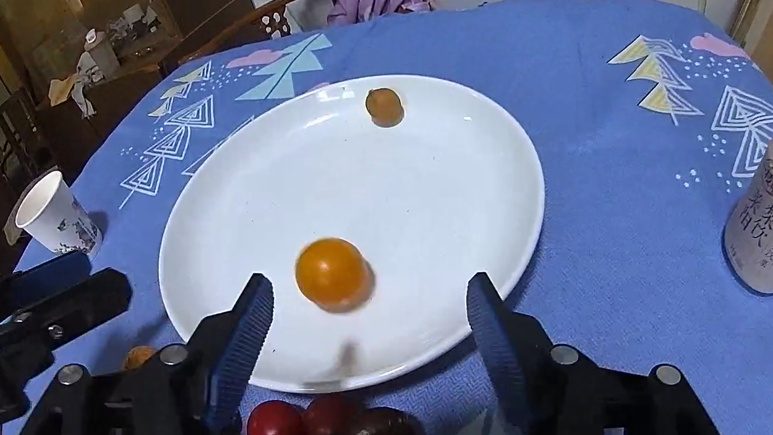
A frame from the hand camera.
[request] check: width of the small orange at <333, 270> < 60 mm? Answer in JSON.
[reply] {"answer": true}
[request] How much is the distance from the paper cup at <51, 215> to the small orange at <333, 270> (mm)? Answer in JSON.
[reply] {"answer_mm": 284}
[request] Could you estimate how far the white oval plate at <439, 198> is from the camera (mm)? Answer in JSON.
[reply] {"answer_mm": 247}
